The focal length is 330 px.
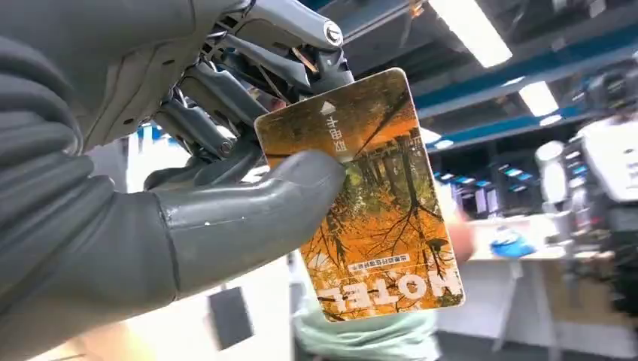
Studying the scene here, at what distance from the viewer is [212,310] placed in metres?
0.47

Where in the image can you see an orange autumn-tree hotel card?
[369, 198]

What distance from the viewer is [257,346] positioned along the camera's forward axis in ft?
1.72

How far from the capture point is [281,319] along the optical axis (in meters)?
0.55
